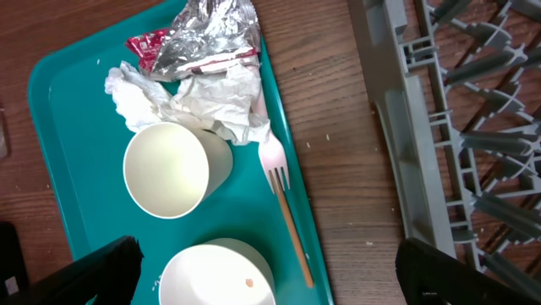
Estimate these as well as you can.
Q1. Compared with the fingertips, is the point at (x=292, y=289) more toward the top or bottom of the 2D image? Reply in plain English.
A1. The point at (x=292, y=289) is closer to the bottom edge than the fingertips.

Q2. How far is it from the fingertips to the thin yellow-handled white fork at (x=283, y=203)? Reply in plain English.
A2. 7.2 inches from the fingertips.

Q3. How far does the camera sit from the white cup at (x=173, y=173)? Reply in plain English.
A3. Somewhere near 10.5 inches.

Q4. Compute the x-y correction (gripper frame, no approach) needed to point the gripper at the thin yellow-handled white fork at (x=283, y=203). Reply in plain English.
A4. Shift 0.6 inches to the right and 3.6 inches down.

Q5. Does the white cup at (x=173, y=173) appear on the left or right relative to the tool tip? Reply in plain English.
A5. Left, judging by the image.

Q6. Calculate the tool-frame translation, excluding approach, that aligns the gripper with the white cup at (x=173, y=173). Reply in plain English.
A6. In the gripper's own frame, pointing the fingers straight at the white cup at (x=173, y=173) calls for a shift of 3.7 inches to the left and 2.3 inches down.

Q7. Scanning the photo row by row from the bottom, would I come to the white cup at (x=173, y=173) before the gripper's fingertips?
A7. No.

